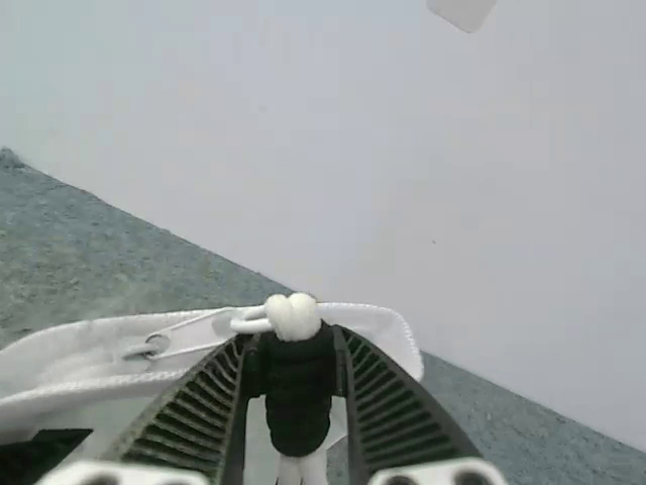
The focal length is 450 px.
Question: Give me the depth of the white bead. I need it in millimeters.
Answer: about 125 mm

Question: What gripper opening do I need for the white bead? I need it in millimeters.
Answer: about 14 mm

